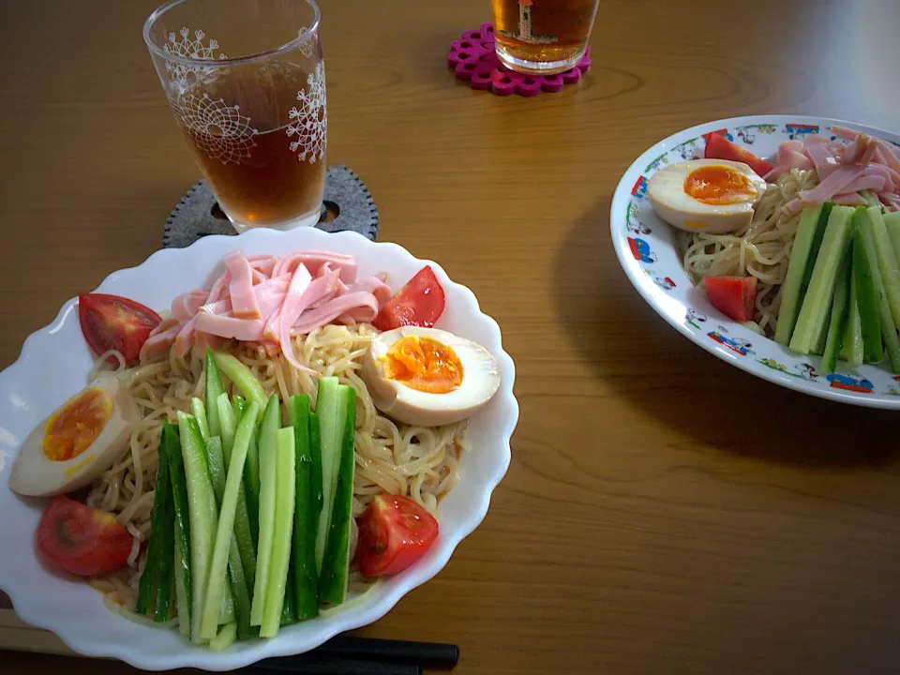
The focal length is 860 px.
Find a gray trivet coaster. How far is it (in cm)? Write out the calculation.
Pixel: (333, 218)
Edge pixels: (166, 222), (372, 202)
Size in pixels = √((372 - 166)² + (222 - 202)²) = 207 px
True size ≈ 12.4 cm
Distance from the camera = focal length · true size / size in pixels = 860 · 12.4 / 207 = 51.5 cm
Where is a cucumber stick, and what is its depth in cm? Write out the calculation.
Pixel: (227, 541)
Edge pixels: (212, 638), (225, 395)
Size in pixels = √((225 - 212)² + (638 - 395)²) = 243 px
True size ≈ 9.2 cm
Distance from the camera = focal length · true size / size in pixels = 860 · 9.2 / 243 = 32.6 cm
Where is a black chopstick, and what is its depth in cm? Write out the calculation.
Pixel: (394, 651)
Edge pixels: (319, 647), (457, 656)
Size in pixels = √((457 - 319)² + (656 - 647)²) = 138 px
True size ≈ 5.3 cm
Distance from the camera = focal length · true size / size in pixels = 860 · 5.3 / 138 = 33.0 cm
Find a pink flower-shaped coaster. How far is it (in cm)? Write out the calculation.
Pixel: (496, 74)
Edge pixels: (449, 55), (577, 82)
Size in pixels = √((577 - 449)² + (82 - 55)²) = 131 px
True size ≈ 9.4 cm
Distance from the camera = focal length · true size / size in pixels = 860 · 9.4 / 131 = 61.7 cm
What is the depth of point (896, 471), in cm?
37.8
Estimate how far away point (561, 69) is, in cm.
61.4
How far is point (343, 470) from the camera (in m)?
0.346
